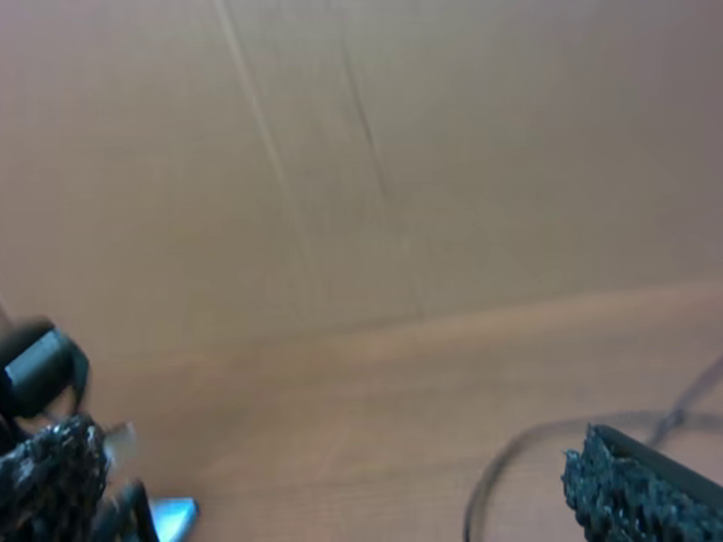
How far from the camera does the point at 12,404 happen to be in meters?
0.362

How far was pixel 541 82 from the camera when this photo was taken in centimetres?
53.0

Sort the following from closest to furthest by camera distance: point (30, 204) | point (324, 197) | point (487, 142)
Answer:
point (487, 142)
point (324, 197)
point (30, 204)

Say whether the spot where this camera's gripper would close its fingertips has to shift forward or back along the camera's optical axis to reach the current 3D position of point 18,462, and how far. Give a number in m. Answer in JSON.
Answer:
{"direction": "back", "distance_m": 0.024}

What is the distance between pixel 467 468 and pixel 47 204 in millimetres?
766

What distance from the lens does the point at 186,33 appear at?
613mm

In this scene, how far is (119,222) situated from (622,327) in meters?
0.716

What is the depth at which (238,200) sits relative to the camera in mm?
690

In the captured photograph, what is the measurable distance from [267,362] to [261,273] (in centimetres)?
13.2

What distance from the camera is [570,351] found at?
51.8 centimetres

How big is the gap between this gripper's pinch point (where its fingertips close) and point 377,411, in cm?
45.5

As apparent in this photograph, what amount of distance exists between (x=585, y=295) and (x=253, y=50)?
1.664 feet

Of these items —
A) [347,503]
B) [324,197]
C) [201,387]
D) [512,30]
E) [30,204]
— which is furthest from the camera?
[30,204]

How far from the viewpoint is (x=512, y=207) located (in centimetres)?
59.2

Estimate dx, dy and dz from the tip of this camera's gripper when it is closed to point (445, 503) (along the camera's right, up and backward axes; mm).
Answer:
(71, -154, -304)

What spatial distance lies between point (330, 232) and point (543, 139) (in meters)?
0.289

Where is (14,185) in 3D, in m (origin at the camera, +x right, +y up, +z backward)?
(-0.582, 0.143, -0.793)

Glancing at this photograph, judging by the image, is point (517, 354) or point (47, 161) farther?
point (47, 161)

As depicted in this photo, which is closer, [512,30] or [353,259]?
[512,30]

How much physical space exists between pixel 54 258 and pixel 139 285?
17.3 centimetres

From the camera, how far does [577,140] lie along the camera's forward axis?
21.42 inches

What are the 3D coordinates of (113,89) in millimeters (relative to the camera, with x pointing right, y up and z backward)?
(-349, 256, -672)

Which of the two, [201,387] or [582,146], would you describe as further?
[201,387]

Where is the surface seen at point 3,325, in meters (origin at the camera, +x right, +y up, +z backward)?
(-0.709, -0.109, -0.938)

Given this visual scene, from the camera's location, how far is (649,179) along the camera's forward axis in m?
0.540

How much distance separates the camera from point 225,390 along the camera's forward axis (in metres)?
0.686

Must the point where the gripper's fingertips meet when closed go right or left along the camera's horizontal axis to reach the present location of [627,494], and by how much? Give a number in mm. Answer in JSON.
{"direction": "right", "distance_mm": 47}
